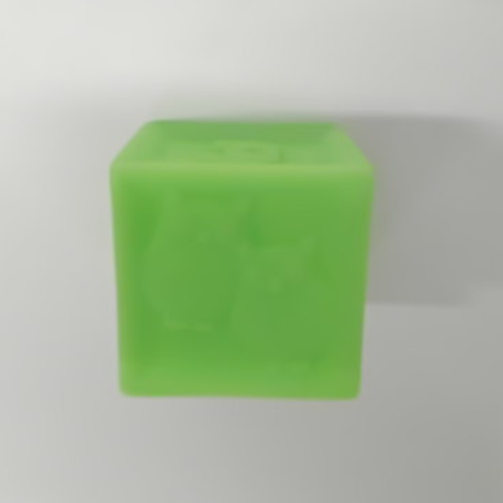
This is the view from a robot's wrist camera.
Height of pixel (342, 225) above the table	5.1 cm
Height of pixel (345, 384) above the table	5.1 cm
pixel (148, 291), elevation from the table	5.0 cm
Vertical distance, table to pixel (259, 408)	0.0 cm
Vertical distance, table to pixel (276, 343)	5.0 cm
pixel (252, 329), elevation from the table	5.0 cm
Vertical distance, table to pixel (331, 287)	5.1 cm
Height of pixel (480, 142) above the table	0.0 cm
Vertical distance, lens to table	19.1 cm
